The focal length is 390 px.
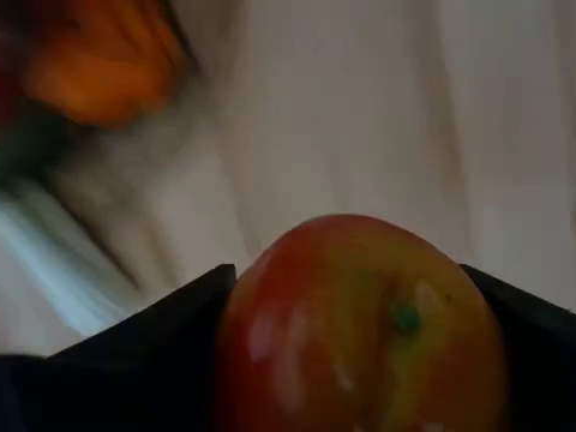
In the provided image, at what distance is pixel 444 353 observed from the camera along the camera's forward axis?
7.1 cm

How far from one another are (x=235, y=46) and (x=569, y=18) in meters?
0.161

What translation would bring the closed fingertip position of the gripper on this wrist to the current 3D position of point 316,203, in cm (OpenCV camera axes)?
(0.0, -2.8, 12.2)

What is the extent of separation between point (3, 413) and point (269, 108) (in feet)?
0.661

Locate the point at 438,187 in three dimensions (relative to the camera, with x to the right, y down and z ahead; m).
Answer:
(0.080, -0.015, 0.201)

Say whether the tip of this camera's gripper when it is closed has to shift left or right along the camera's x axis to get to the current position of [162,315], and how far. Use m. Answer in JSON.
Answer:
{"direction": "left", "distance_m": 0.041}

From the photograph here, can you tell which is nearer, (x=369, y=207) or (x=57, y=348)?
(x=369, y=207)

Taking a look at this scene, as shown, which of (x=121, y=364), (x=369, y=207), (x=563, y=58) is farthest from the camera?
(x=369, y=207)

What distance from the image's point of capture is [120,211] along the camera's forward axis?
0.288 metres

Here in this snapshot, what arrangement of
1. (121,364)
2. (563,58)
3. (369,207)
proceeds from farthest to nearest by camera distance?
(369,207) → (563,58) → (121,364)

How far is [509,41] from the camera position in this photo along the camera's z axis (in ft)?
0.557

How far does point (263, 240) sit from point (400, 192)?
0.303ft

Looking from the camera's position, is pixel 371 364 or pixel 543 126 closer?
pixel 371 364

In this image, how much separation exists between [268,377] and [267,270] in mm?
21

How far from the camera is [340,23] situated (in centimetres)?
19.4

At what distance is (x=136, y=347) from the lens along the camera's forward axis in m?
0.063

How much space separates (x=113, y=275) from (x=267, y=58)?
20.5cm

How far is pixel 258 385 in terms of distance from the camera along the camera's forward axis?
7.1cm

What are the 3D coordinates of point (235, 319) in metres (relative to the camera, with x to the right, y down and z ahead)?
(-0.010, 0.021, 0.078)

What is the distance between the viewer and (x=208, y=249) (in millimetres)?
270

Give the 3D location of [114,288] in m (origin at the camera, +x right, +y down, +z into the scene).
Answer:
(-0.135, 0.057, 0.311)

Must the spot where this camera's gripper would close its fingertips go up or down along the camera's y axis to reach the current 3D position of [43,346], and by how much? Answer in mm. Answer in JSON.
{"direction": "down", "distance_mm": 102}

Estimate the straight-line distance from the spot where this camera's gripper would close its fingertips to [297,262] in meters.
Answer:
0.035

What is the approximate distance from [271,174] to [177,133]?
66 mm

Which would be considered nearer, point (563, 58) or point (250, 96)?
point (563, 58)

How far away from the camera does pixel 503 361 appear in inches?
2.96

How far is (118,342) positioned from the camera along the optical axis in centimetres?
6.5
